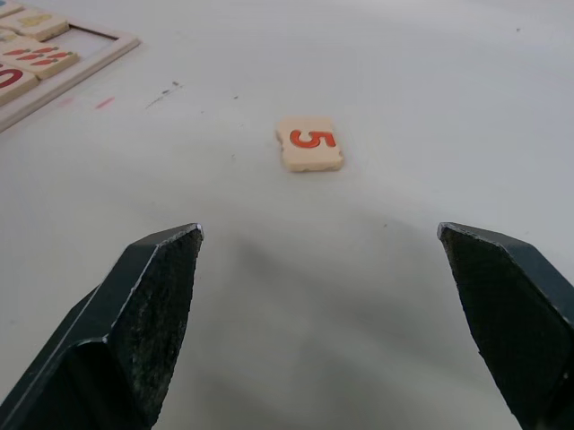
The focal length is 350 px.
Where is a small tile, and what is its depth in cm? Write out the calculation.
Location: (309, 148)
Edge pixels: (281, 145), (336, 142)
Apparent span = √((336 - 281)² + (145 - 142)²) = 55 px
Real span ≈ 2.6 cm
Depth = focal length × real span / apparent span = 350 × 2.6 / 55 = 16.5 cm
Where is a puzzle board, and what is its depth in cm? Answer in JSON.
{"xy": [99, 45], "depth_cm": 22.2}
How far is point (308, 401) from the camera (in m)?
0.098
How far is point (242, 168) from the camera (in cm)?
15.7
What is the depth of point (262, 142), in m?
0.168
